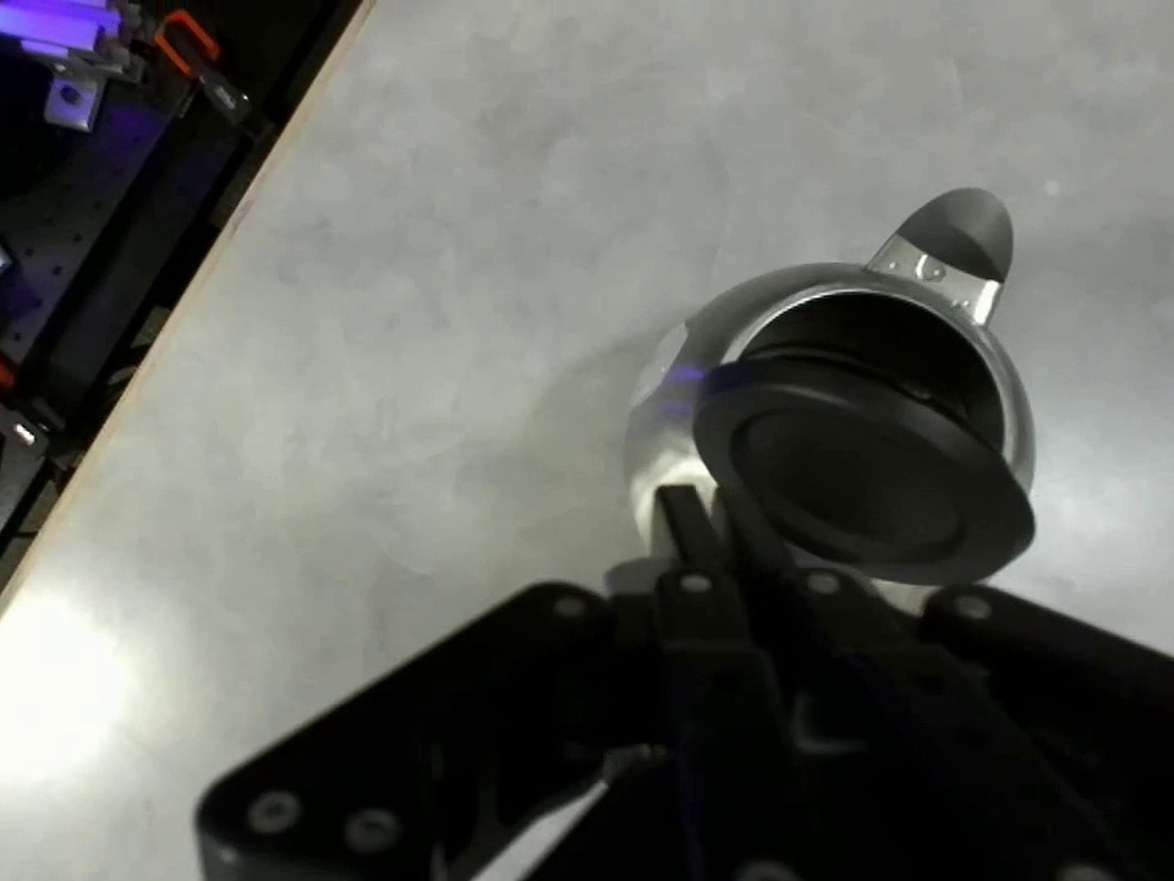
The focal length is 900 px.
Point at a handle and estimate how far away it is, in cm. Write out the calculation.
Location: (943, 252)
Opposite edges: (907, 219), (1008, 271)
Apparent size = sqrt((1008 - 907)^2 + (271 - 219)^2) = 114 px
Actual size ≈ 3.8 cm
Distance from the camera = focal length * actual size / apparent size = 900 * 3.8 / 114 = 30.0 cm
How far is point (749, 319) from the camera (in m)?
0.286
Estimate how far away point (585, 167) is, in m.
0.509
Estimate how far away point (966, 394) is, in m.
0.264
